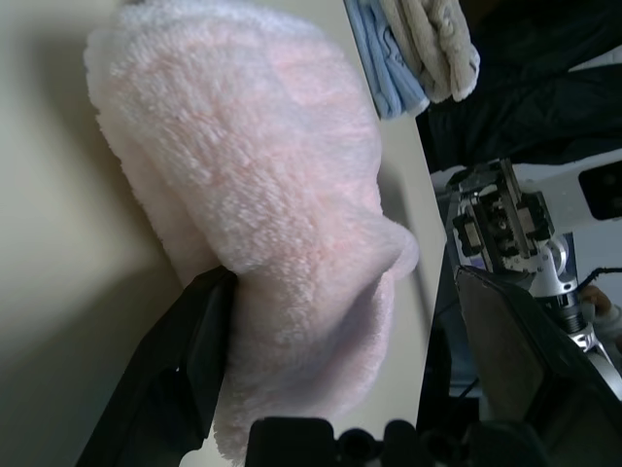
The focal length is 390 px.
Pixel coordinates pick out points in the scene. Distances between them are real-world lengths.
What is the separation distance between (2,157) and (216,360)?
67 millimetres

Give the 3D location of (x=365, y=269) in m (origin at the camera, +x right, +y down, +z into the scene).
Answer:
(0.016, 0.010, 0.110)

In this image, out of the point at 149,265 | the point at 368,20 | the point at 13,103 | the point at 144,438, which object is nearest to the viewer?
the point at 144,438

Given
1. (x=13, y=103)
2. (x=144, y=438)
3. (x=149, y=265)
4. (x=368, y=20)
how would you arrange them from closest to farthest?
(x=144, y=438) < (x=13, y=103) < (x=149, y=265) < (x=368, y=20)

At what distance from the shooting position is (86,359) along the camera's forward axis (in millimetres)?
93

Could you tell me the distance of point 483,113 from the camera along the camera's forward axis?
0.961 m

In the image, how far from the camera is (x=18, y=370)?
80 millimetres

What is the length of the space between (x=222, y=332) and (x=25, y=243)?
0.164 feet

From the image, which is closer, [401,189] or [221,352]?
[221,352]

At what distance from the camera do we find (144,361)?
0.244 feet

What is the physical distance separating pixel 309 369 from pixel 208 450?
4.9 centimetres

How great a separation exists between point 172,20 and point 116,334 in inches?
3.23

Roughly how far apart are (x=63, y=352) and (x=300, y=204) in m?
0.068

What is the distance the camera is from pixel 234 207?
0.100m

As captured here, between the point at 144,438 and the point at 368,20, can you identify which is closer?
the point at 144,438

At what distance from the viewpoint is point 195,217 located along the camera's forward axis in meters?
0.102

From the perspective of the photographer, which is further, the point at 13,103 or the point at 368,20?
the point at 368,20

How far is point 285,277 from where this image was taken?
103 millimetres

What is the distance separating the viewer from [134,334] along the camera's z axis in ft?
0.350

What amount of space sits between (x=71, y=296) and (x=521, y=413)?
4.12 inches

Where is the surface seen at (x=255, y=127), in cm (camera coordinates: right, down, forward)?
(-1.5, -2.9, 10.2)

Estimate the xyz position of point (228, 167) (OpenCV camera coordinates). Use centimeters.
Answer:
(-2.1, -1.7, 9.8)

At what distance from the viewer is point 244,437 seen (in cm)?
10.8
